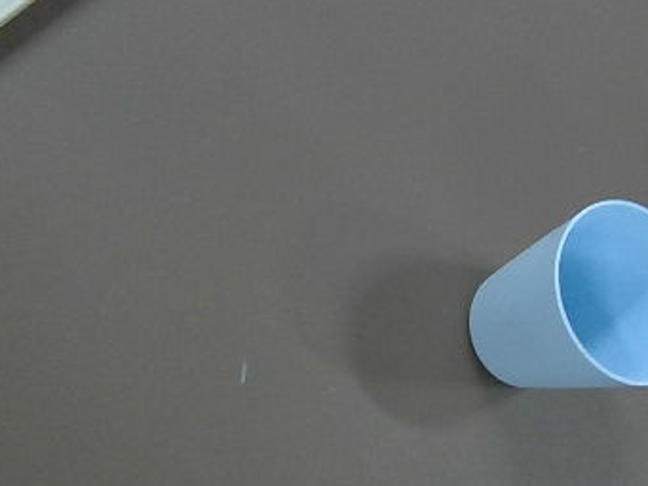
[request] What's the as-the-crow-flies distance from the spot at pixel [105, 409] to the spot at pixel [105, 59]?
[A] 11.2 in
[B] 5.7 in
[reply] [B] 5.7 in
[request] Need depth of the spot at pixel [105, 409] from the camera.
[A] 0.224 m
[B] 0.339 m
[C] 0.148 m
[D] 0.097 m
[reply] [B] 0.339 m
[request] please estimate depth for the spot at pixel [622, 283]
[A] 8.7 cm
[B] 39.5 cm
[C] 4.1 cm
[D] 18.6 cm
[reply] [B] 39.5 cm
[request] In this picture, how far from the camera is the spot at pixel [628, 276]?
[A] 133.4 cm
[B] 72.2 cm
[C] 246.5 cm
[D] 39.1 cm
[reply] [D] 39.1 cm
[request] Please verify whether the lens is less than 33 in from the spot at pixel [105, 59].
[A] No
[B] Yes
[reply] [B] Yes
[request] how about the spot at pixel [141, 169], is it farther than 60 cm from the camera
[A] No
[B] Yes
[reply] [A] No
